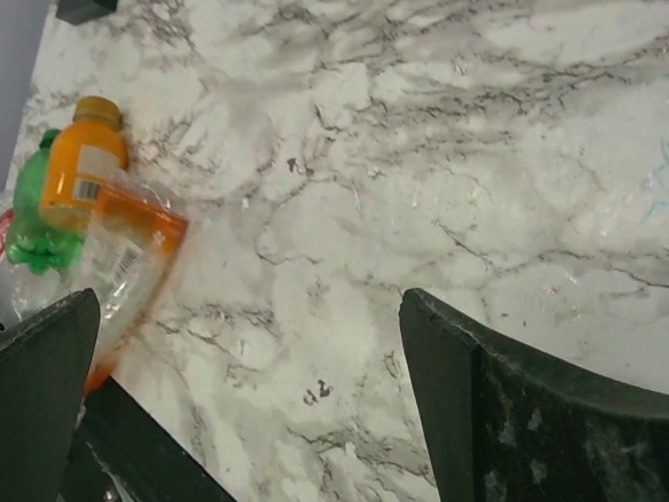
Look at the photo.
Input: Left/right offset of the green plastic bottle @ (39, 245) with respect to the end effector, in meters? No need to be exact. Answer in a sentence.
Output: The off-center distance of the green plastic bottle @ (39, 245) from the gripper centerline is 0.20 meters to the left.
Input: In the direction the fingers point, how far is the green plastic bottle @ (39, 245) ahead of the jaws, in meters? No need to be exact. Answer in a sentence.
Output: Ignoring sideways offset, the green plastic bottle @ (39, 245) is ahead of the fingertips along the gripper's axis by 0.22 meters.
